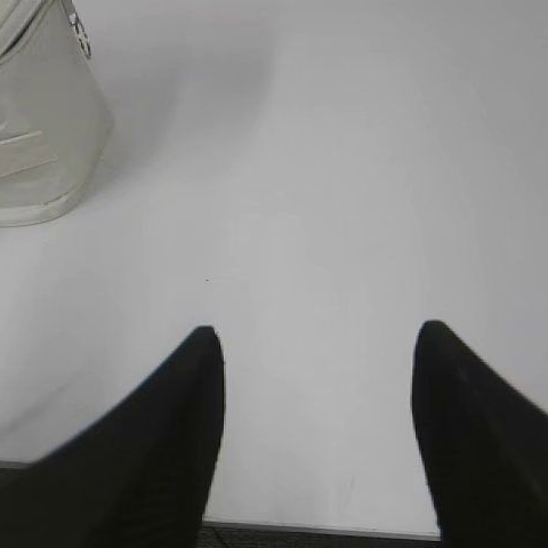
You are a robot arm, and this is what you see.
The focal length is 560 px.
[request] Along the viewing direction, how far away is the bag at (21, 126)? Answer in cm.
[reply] 34.5 centimetres
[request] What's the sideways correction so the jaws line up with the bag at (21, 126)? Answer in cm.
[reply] 17.8 centimetres to the left
